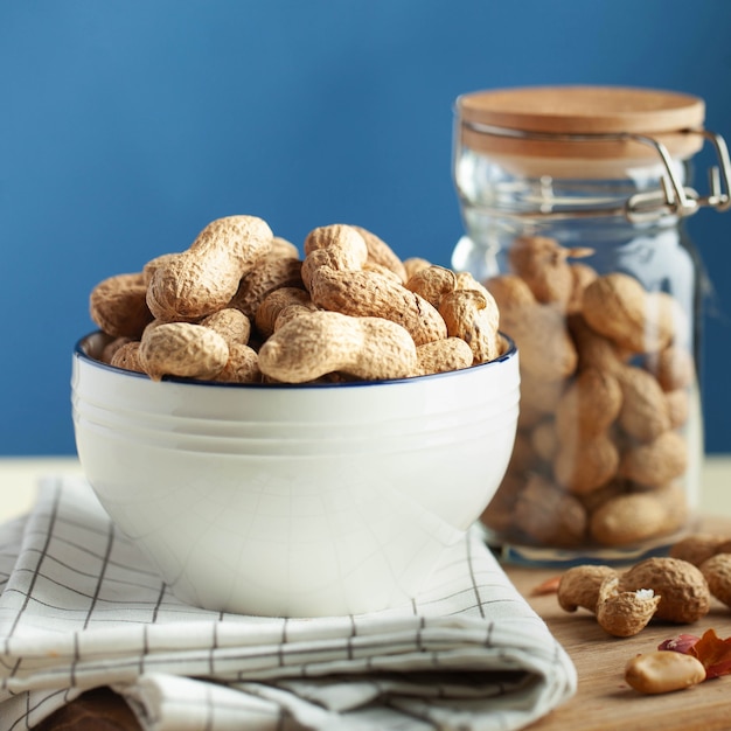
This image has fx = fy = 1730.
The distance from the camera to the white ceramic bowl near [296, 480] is 0.501 metres.
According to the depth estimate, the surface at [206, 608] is 0.538 metres from the camera.
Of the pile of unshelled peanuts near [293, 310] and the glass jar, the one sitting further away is the glass jar.
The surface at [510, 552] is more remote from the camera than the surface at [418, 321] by 0.116 metres.
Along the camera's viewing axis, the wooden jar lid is 0.617 metres out.
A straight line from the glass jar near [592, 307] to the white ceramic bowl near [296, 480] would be 0.162 metres long.
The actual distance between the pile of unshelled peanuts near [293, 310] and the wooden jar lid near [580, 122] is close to 0.158 metres.
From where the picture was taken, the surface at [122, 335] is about 0.560 metres away.
